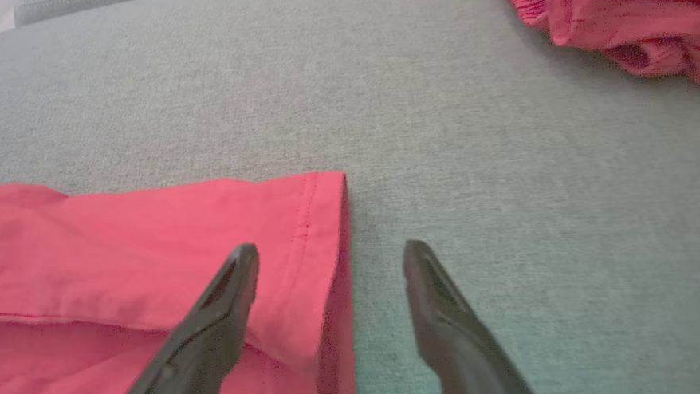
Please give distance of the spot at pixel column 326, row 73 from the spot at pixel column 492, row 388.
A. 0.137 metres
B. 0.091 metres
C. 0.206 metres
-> C. 0.206 metres
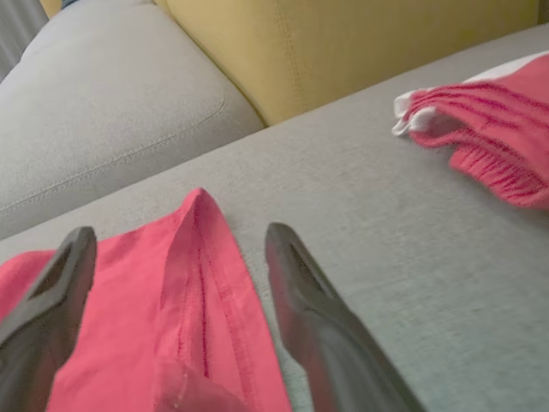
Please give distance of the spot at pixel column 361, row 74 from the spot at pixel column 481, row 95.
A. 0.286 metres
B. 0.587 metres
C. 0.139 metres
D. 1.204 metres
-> A. 0.286 metres
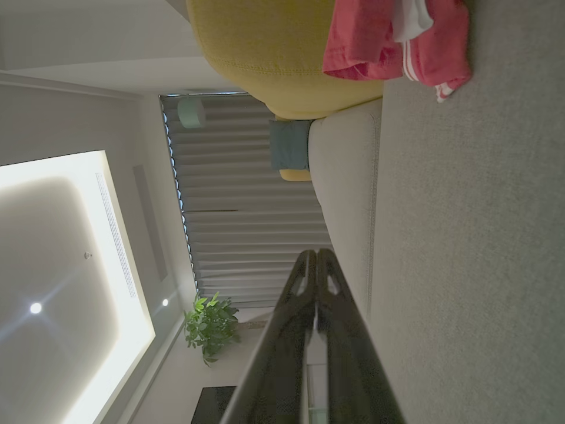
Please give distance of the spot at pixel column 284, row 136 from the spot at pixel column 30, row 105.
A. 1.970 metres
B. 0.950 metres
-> A. 1.970 metres
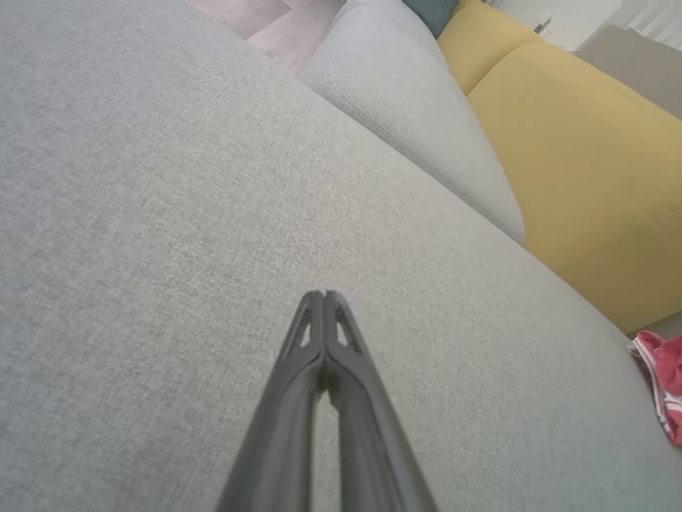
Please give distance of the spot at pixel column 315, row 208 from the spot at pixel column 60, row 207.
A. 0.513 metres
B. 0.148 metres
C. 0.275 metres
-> B. 0.148 metres
